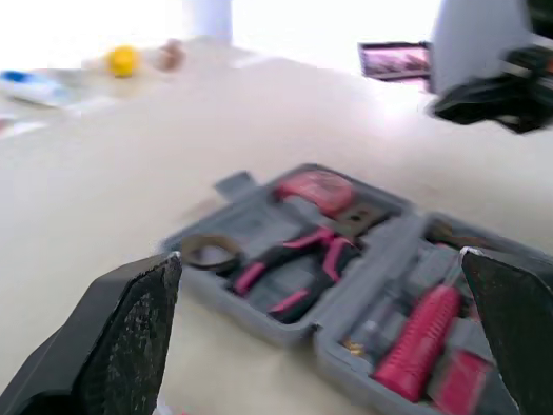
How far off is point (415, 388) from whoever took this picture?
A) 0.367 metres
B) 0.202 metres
B)
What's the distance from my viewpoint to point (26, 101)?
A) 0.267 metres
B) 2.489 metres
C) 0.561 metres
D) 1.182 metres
C)
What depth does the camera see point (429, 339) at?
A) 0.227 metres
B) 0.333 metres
A)
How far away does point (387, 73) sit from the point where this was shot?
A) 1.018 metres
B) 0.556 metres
A)
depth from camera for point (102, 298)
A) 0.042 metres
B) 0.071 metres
B)
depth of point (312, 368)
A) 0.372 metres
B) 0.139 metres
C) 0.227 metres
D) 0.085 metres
C)
